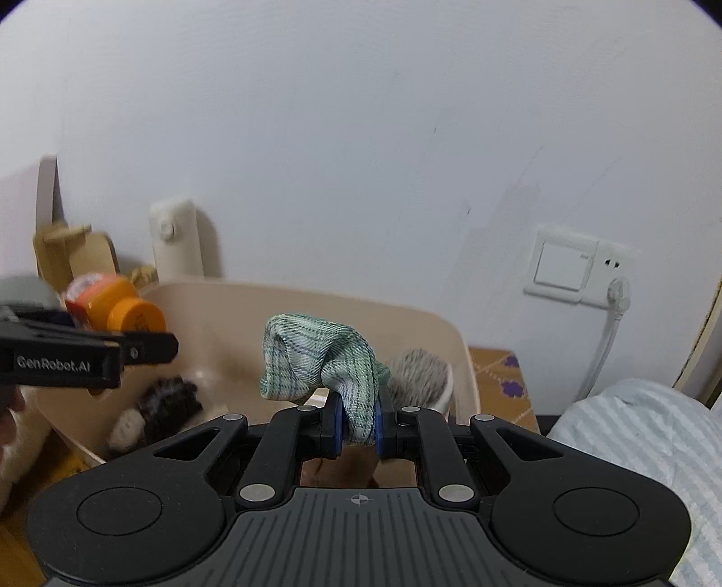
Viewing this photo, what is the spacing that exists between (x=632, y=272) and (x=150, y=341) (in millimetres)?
524

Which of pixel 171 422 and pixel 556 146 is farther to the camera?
pixel 556 146

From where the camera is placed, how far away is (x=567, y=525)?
4.2 centimetres

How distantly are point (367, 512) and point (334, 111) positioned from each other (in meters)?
0.376

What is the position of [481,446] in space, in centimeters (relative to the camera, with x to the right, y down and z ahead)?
(3.2, 3.4, 7.9)

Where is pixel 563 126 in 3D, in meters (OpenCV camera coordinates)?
(0.230, -0.214, 0.283)

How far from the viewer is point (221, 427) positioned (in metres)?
0.082

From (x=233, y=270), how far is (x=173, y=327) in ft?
0.482

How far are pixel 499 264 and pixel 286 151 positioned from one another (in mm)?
287

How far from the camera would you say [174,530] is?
4.2cm

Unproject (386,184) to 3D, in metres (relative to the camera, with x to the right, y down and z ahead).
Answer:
(0.031, -0.149, 0.357)

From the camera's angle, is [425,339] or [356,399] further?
[425,339]

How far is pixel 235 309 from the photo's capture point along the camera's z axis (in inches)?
12.21

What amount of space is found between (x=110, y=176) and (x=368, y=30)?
16.94 inches

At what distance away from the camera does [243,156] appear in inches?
14.19

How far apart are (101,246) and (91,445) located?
0.319m

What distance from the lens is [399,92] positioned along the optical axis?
30.1cm

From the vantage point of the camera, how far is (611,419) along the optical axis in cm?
29.7

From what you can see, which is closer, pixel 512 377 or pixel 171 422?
pixel 171 422

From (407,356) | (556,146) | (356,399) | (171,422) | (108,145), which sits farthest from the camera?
(108,145)

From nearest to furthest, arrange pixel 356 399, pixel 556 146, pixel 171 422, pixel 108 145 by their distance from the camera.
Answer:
pixel 356 399 < pixel 171 422 < pixel 556 146 < pixel 108 145

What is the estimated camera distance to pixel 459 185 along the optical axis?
0.344 metres

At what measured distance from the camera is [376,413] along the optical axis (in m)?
0.110
